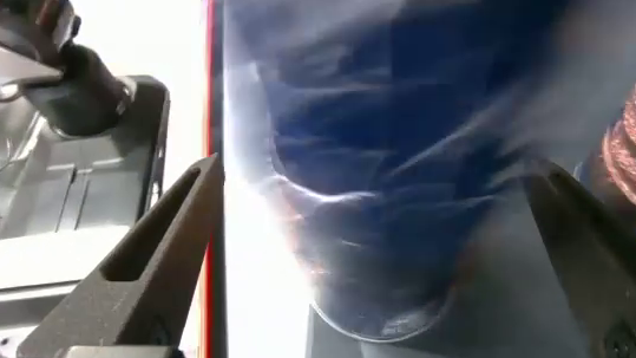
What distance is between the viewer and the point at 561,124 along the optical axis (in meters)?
0.190

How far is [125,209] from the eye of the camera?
404 millimetres

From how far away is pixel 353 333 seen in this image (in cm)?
15.9

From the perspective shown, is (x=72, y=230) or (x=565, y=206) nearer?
(x=565, y=206)

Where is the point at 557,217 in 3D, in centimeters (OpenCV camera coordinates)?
(6.3, 1.0, 9.8)

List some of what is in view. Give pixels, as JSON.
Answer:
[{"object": "can", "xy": [401, 170]}]

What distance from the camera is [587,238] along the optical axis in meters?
0.086

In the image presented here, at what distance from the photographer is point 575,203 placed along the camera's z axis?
0.094 m

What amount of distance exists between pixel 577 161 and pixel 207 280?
0.186m

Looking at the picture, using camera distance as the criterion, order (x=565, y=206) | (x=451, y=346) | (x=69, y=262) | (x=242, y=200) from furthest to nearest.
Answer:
1. (x=69, y=262)
2. (x=242, y=200)
3. (x=451, y=346)
4. (x=565, y=206)

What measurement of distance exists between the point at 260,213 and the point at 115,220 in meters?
0.267

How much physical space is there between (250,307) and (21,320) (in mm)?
330

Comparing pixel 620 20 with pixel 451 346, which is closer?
pixel 451 346

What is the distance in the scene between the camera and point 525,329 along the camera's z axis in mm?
149

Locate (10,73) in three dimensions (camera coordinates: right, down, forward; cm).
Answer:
(-28.0, -9.6, 36.7)

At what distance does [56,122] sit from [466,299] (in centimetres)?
45.3

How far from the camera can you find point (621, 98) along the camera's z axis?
0.630ft

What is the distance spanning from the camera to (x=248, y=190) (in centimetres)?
20.6
